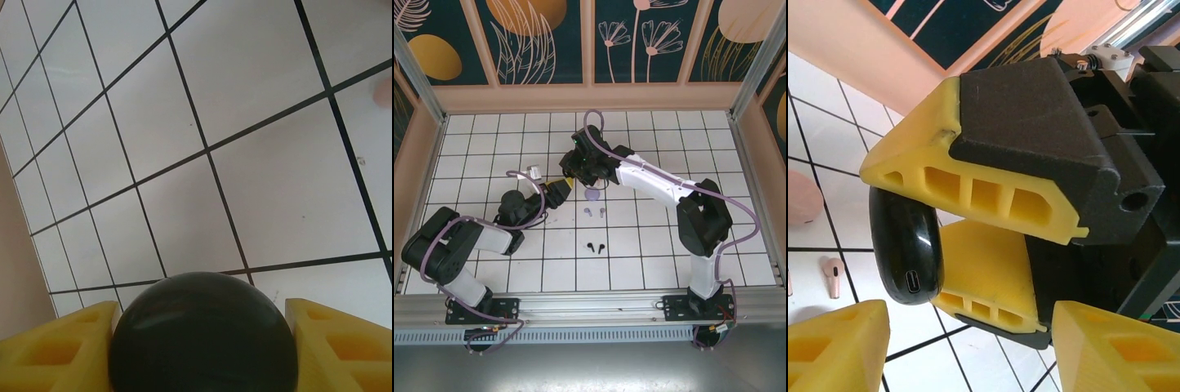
Determine the distance from the closed-looking pink case at 791,197 to the black case at 905,245. A rough figure will do.
Answer: 20 cm
Does the closed-looking pink case at 791,197 lie beyond 11 cm of the camera? Reply YES or NO.
Answer: YES
Estimate the camera's range to pixel 865,95. A rough figure will do.
Answer: 52 cm
Quick check: how far is pixel 852,342 from pixel 866,291? A rough figure will do.
Answer: 23 cm
From where the camera sits, does pixel 866,291 lie nearer than the black case at 905,245? Reply YES or NO.
Answer: NO
Is it the case that pixel 935,364 is closer to the camera than pixel 1124,310? Reply YES or NO.
Answer: NO
I want to know how far pixel 852,342 is from the camera. A rough figure will do.
Answer: 7 cm
